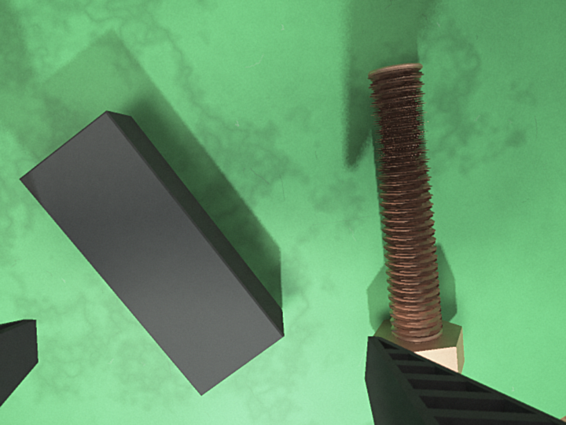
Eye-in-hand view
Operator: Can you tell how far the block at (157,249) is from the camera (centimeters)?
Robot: 15.4 centimetres
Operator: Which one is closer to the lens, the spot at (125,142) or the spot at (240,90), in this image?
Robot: The spot at (125,142)
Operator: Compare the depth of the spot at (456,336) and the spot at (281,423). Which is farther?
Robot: The spot at (281,423)
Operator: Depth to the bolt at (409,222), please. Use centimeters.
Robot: 15.9 centimetres
